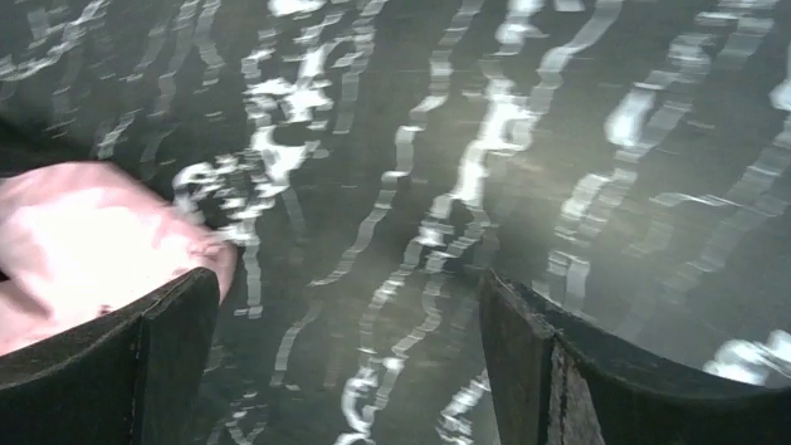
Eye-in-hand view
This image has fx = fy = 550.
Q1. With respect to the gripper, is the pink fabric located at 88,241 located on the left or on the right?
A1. Pretty sure it's left.

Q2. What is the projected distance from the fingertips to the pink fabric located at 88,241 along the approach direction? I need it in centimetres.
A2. Around 7.0 centimeters to go.

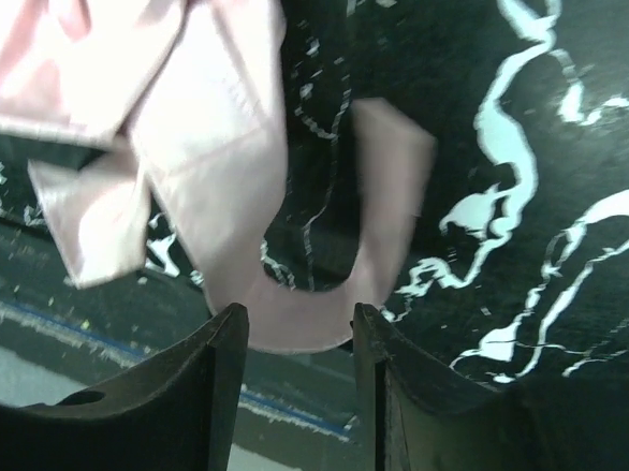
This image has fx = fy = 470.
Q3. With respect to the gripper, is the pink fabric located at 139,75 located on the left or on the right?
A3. Pretty sure it's left.

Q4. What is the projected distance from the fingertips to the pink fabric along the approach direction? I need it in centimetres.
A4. Around 3.7 centimeters to go.

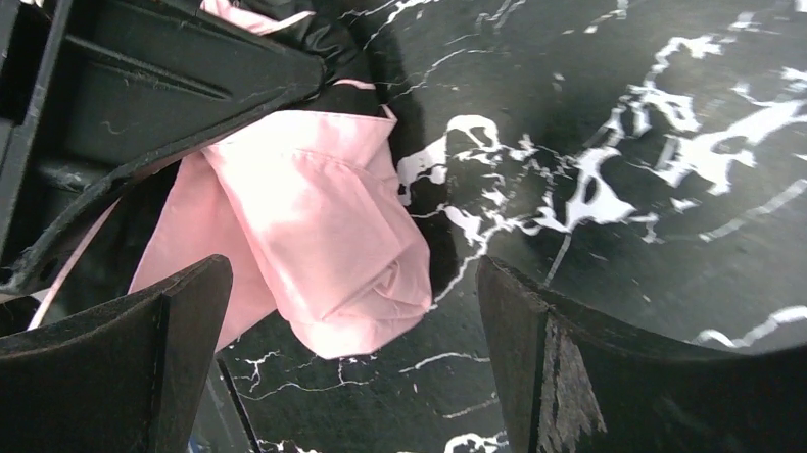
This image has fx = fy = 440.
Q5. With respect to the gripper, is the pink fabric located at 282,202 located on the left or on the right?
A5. Pretty sure it's left.

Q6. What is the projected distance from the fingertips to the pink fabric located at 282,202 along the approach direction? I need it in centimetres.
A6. Around 2.0 centimeters to go.

